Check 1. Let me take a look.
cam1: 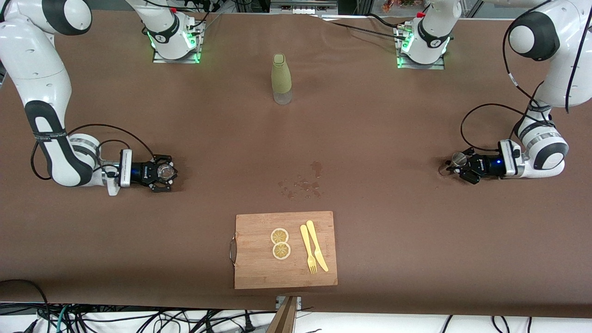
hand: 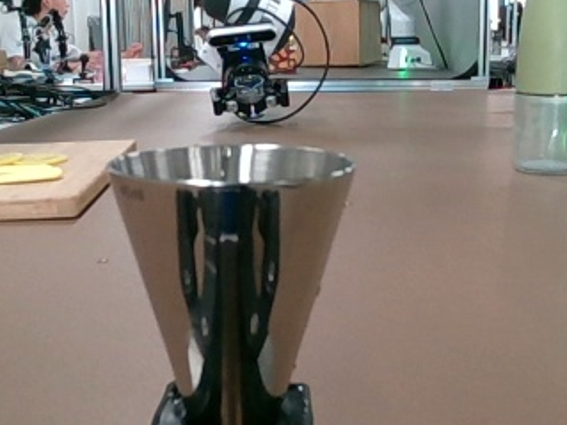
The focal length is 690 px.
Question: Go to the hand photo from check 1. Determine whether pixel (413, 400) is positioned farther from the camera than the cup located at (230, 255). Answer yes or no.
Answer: Yes

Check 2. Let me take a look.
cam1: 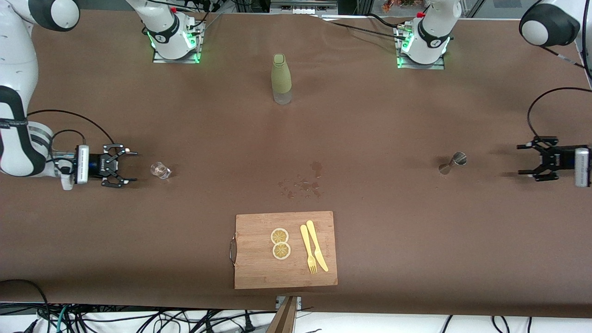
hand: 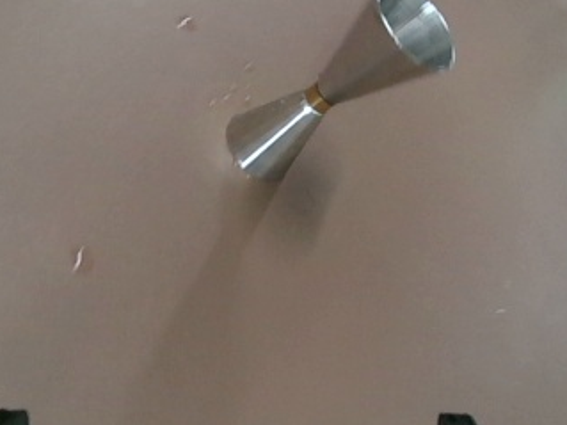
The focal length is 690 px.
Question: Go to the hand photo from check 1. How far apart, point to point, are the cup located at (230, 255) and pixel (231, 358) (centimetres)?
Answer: It comes to 2.1 centimetres.

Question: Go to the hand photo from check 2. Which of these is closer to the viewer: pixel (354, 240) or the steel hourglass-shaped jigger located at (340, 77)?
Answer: The nearer one is the steel hourglass-shaped jigger located at (340, 77).

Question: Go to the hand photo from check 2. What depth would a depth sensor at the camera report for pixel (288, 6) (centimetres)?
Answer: Close to 44.1 centimetres.

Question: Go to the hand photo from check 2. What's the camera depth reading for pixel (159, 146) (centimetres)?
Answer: 32.5 centimetres from the camera.

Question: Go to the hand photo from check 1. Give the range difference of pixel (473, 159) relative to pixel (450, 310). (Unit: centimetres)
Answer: 44.7 centimetres behind.

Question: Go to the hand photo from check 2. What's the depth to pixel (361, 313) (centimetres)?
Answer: Pixel (361, 313) sits about 36.4 centimetres away.

